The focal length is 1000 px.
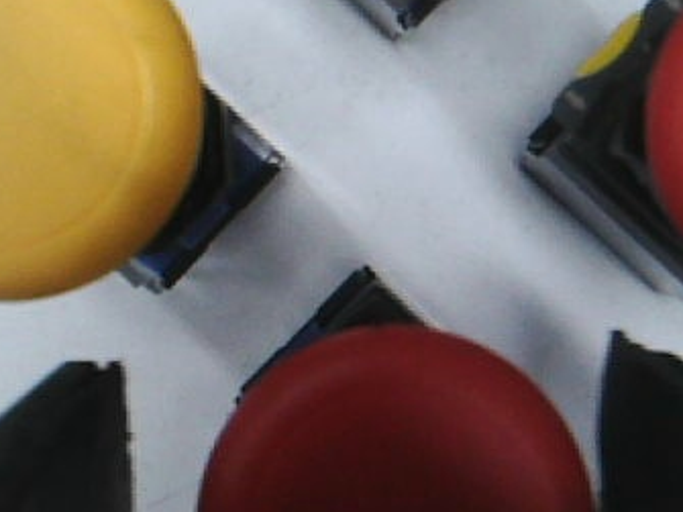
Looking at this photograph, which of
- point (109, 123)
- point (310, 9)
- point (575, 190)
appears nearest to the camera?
point (109, 123)

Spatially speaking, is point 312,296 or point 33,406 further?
point 312,296

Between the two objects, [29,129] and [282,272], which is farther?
[282,272]

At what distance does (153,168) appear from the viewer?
0.316 ft

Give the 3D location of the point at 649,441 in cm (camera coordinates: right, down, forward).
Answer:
(3.5, 2.1, 11.5)

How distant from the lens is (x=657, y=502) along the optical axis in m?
0.111

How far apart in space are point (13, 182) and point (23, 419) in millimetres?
24

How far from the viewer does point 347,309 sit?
0.153m

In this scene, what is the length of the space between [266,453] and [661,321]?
0.093 metres

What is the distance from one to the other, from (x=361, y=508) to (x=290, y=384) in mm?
13

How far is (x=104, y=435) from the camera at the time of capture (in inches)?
4.50

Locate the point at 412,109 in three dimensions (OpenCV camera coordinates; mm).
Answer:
(12, -25, 168)

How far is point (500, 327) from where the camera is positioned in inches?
6.63

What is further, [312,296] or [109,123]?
[312,296]

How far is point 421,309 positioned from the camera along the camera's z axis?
169mm

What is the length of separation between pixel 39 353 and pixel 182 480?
32mm

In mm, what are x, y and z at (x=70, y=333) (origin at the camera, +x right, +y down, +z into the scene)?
(-46, 13, 171)

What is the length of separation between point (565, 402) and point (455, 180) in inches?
1.63

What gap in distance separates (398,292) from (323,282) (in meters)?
0.013

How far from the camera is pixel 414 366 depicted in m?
0.097

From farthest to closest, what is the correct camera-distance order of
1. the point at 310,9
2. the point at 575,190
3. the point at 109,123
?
the point at 310,9, the point at 575,190, the point at 109,123

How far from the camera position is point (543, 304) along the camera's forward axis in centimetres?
16.8

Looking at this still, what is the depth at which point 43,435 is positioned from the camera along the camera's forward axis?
3.90 inches
